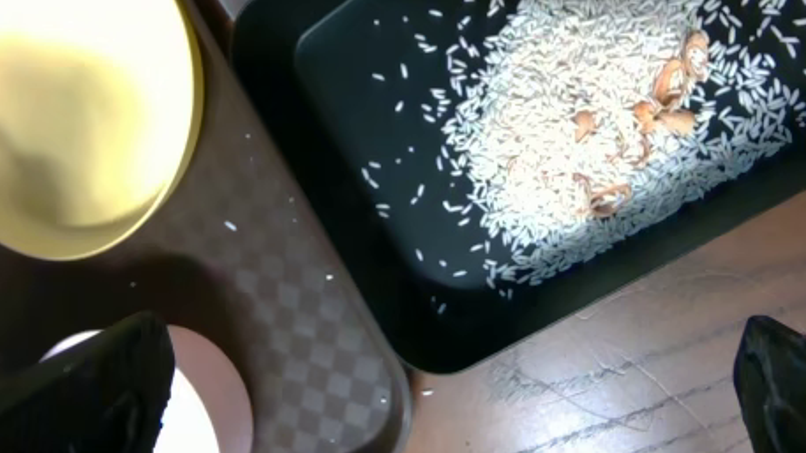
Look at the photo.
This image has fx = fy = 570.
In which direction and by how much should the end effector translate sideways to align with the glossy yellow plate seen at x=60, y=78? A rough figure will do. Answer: left by 22 cm
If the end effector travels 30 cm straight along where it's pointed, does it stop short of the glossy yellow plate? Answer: no
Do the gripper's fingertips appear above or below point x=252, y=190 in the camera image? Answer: below
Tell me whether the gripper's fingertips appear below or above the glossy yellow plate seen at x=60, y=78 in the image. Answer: below
